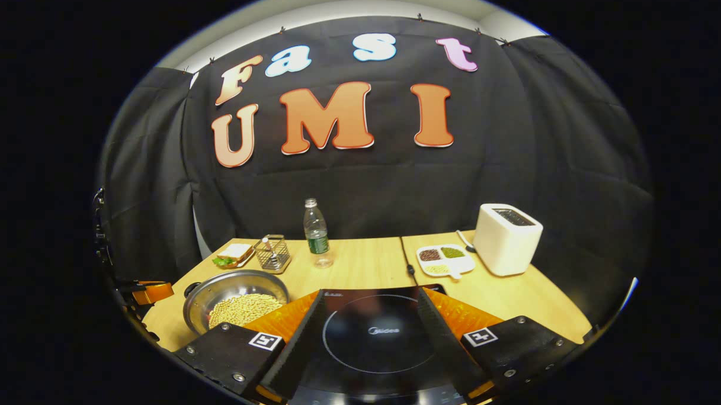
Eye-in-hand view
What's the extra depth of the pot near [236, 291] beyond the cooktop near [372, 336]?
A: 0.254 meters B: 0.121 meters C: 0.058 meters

B: 0.121 meters

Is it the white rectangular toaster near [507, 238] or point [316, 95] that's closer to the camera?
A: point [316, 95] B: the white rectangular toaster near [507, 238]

B: the white rectangular toaster near [507, 238]

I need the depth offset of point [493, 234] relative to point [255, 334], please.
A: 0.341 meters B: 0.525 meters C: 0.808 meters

A: 0.341 meters

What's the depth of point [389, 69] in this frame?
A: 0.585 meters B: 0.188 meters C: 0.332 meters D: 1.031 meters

A: 0.585 meters

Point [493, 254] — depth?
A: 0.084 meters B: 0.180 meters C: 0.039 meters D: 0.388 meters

D: 0.388 meters

